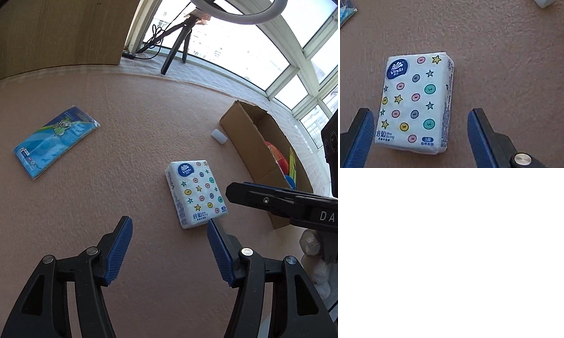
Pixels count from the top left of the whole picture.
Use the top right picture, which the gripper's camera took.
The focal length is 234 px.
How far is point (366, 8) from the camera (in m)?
0.279
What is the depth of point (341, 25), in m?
0.282
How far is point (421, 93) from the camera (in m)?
0.170
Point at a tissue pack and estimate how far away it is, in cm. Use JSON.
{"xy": [417, 103], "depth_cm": 16.8}
